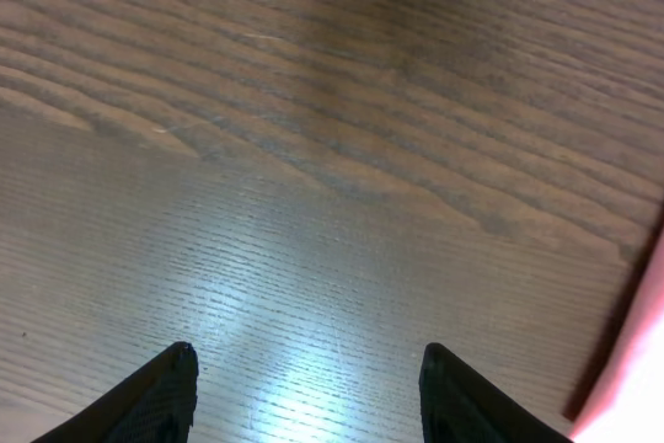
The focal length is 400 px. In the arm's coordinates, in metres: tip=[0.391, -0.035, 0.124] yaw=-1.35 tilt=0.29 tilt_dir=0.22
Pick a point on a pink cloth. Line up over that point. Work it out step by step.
Pink cloth: at (636, 411)
Where the gripper would land: (301, 243)
Gap right in the image: about 0.197 m
Gap up in the image: about -0.098 m
Image right, in the arm's axes = (cos(yaw), sin(yaw)) = (cos(-1.35), sin(-1.35)) = (0.219, -0.976)
Image up, in the arm's axes = (-sin(yaw), cos(yaw)) = (0.976, 0.219)
Move = gap right * image right + gap up * image up = 0.197 * (0.219, -0.976) + (-0.098) * (0.976, 0.219) = (-0.053, -0.214) m
Goal = tip + move = (0.391, -0.035) + (-0.053, -0.214) = (0.338, -0.249) m
Length of the move = sqrt((-0.053)^2 + (-0.214)^2) = 0.220 m
Lined up before the move (within 0.02 m)? 0.220 >= 0.02, so no
